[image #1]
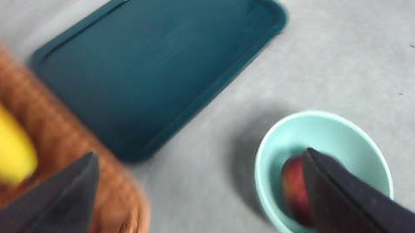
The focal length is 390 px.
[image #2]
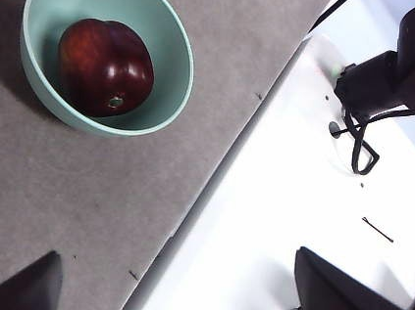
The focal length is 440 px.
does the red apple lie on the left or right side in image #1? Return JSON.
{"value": "right"}
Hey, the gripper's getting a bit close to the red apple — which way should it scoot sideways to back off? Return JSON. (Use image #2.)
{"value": "right"}
